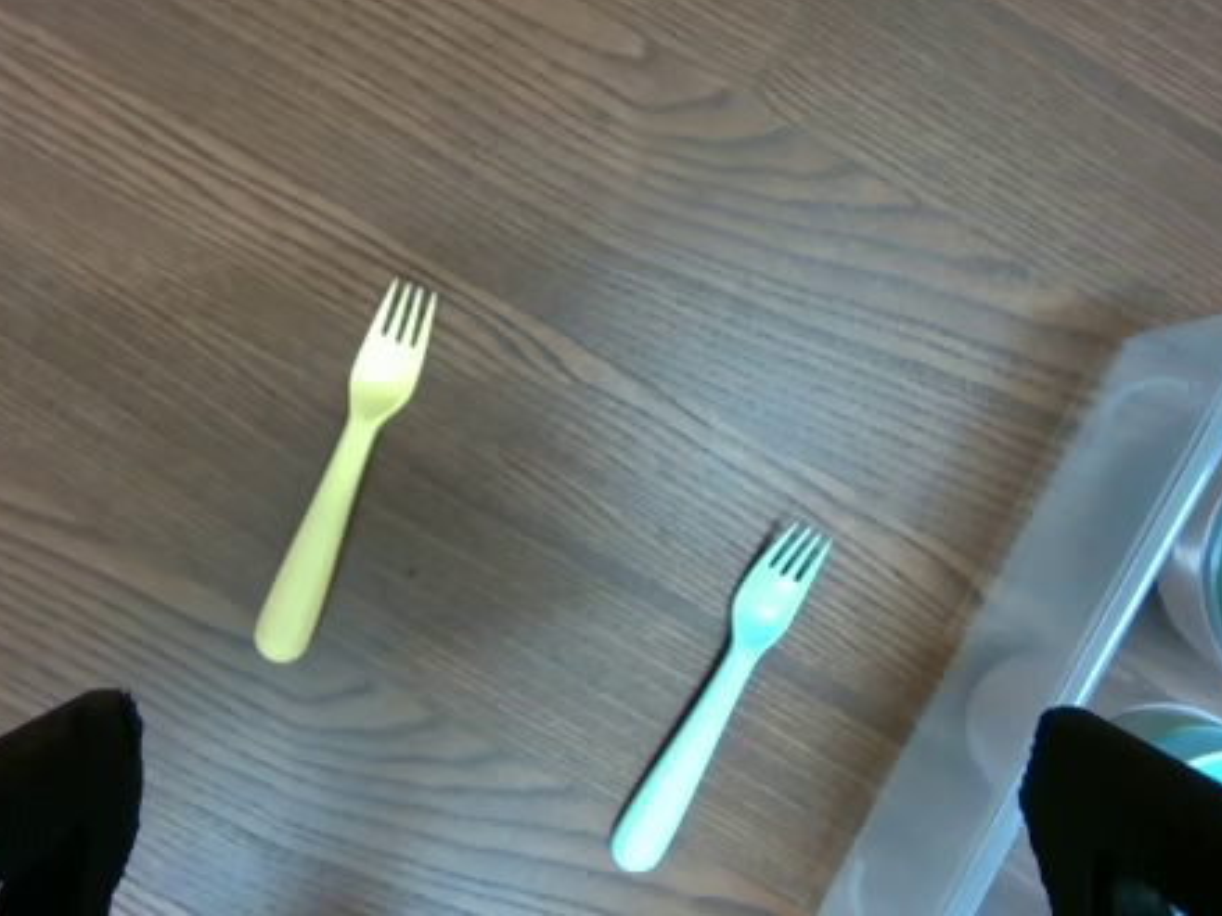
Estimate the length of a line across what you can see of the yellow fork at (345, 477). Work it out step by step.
Physical size ~ 16.1 cm
Opposite edges: (277, 662), (417, 286)
Apparent size = sqrt((417 - 277)**2 + (662 - 286)**2) = 401 px
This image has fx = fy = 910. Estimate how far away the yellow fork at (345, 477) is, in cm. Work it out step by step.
Distance = focal length * physical size / apparent size = 910 * 16.1 / 401 = 36.5 cm
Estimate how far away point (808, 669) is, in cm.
37.9
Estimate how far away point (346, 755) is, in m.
0.370
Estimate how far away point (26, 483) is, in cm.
36.2
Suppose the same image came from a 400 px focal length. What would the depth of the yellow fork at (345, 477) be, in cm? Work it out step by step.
Distance = focal length * physical size / apparent size = 400 * 16.1 / 401 = 16.1 cm
